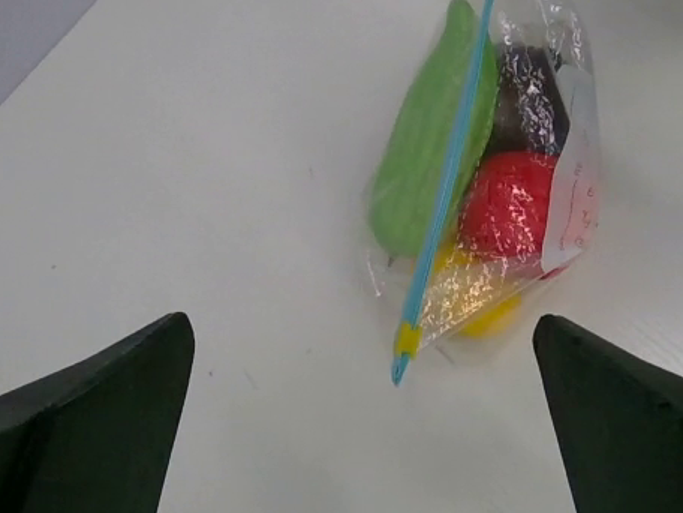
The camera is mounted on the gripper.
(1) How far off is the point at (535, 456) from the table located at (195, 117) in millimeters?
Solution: 362
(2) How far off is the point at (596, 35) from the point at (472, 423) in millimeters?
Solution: 271
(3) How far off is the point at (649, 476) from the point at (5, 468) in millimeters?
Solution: 91
